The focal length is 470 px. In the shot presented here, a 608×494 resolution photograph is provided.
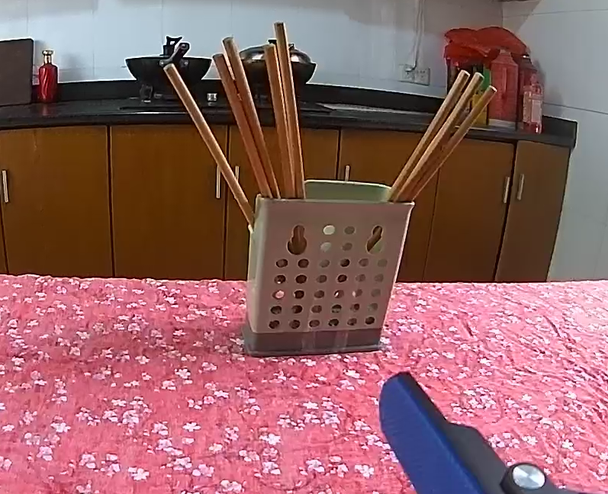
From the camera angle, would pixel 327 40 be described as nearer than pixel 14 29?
No

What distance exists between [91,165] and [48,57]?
691 mm

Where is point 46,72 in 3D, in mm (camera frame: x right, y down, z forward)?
(-964, -698, 1529)

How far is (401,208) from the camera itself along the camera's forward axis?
36.8 cm

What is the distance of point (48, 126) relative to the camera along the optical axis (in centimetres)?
120.1

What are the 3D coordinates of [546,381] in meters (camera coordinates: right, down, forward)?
(0.232, 0.119, 0.382)

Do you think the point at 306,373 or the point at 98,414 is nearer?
the point at 98,414

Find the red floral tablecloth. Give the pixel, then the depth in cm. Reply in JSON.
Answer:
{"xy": [113, 439], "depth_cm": 26.2}

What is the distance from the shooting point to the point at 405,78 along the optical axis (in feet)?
6.702

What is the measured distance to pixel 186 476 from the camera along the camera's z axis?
0.246m

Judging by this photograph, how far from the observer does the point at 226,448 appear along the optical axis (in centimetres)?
27.4

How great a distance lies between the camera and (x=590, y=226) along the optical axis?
1709 mm

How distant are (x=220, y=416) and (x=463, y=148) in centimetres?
154.2

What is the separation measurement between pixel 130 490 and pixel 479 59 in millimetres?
2131

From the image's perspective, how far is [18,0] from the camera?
1.461 metres

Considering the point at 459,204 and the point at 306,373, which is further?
the point at 459,204

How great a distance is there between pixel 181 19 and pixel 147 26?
0.468 feet

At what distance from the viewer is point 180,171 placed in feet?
4.490

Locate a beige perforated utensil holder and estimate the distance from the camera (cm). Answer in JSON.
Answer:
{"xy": [326, 274], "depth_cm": 37.4}
